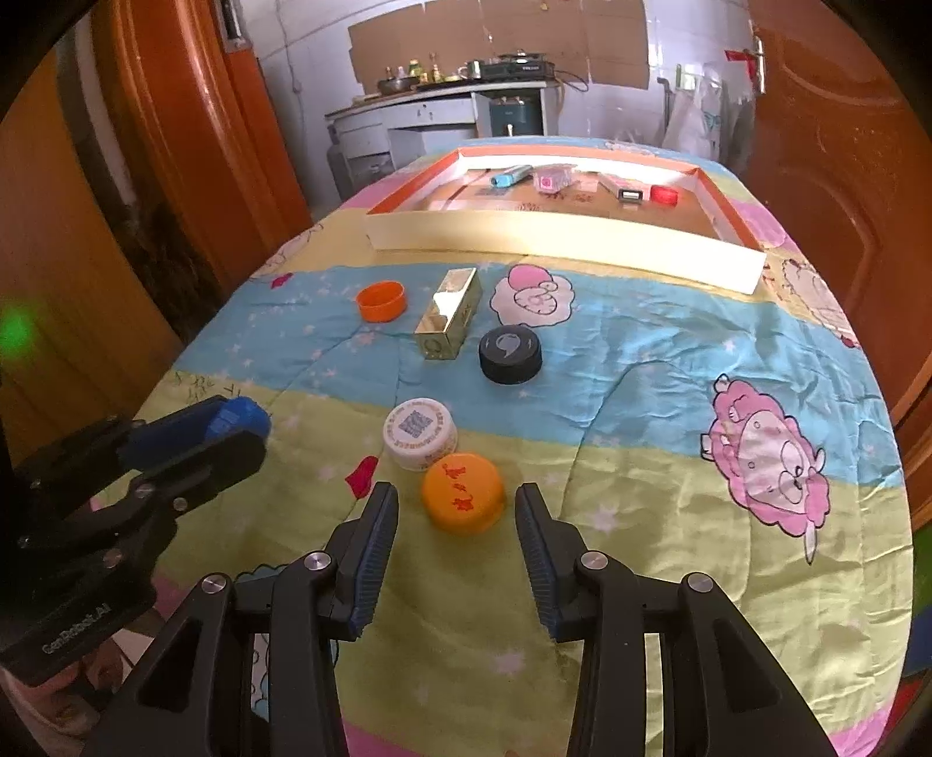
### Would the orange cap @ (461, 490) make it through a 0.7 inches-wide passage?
no

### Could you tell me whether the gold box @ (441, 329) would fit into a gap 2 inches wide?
yes

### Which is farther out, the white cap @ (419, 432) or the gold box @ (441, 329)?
the gold box

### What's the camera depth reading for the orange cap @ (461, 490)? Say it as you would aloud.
five inches

